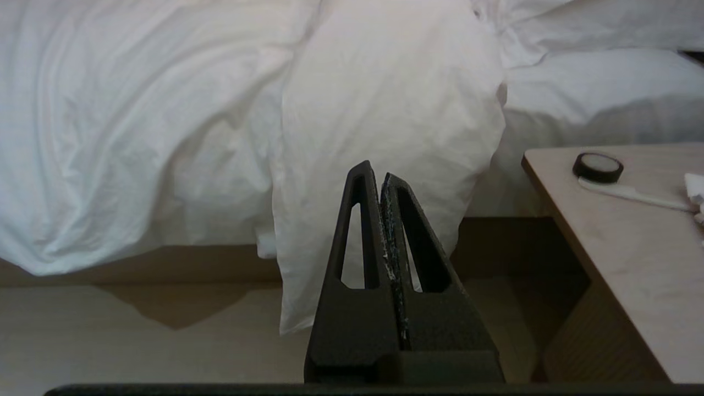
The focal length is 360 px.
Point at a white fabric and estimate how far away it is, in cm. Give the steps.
Location: (392, 103)
Endpoints: (272, 166), (486, 166)
Apparent span = 486 − 272 = 214 px
Actual span ≈ 29.6 cm
Depth = focal length × actual span ÷ apparent span = 360 × 29.6 ÷ 214 = 49.8 cm
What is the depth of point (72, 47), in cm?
58.2
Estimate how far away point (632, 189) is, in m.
0.446
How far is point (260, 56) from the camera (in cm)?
54.2
